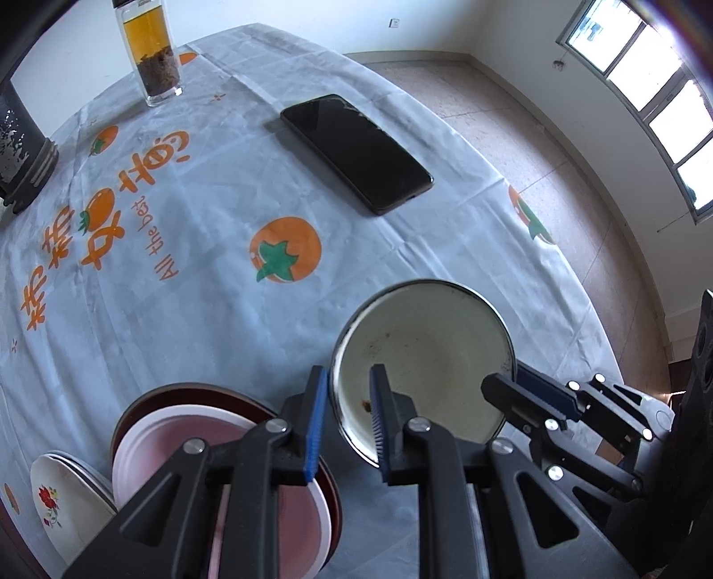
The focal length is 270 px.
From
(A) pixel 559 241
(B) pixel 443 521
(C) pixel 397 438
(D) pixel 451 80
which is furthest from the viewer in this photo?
(D) pixel 451 80

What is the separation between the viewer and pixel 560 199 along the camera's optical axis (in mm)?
1489

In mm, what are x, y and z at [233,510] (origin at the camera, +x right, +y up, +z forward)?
(-26, -47, 45)

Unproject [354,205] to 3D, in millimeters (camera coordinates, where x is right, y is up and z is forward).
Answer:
(4, 80, 212)

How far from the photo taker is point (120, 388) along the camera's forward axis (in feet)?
0.485

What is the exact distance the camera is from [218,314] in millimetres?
175

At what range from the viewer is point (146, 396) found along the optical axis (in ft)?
0.331

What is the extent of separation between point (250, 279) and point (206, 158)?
0.462ft

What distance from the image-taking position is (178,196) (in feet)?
0.637

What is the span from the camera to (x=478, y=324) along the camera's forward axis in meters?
0.150

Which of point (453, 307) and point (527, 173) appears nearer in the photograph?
point (453, 307)

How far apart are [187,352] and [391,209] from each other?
7.58 inches

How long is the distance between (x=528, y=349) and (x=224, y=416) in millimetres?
236

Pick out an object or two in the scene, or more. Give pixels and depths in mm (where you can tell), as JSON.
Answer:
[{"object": "black phone", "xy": [357, 152], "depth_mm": 221}, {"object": "white enamel bowl", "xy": [428, 356], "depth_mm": 174}, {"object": "dark red bowl", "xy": [178, 397], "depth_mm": 105}, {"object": "tomato-print tablecloth", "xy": [201, 312], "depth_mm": 174}, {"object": "pink plate", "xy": [285, 508]}]

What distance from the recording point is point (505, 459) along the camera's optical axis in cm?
5.8

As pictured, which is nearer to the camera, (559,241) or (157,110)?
(157,110)

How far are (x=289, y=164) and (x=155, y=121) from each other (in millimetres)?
216

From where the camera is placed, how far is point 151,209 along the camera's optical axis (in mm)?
187
